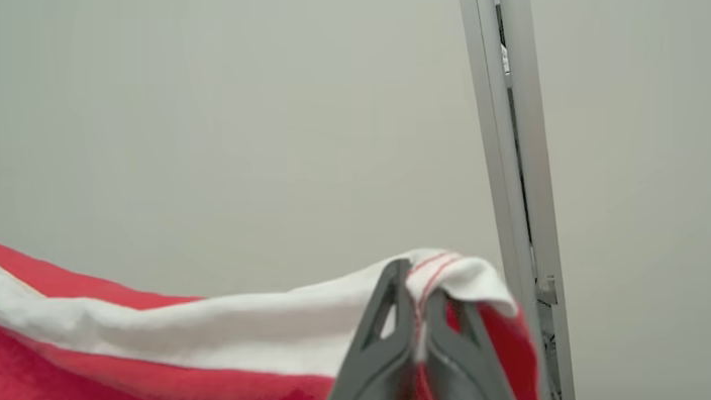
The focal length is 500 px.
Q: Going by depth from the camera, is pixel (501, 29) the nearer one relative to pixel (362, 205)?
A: Yes
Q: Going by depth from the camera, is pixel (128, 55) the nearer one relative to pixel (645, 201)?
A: No
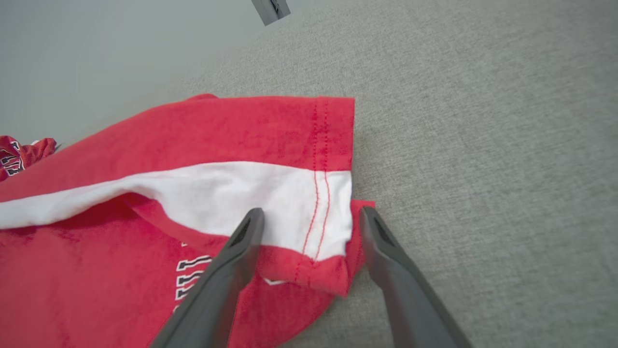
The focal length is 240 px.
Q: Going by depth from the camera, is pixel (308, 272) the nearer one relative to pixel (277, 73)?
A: Yes
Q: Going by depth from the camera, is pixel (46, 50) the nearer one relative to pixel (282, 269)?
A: No
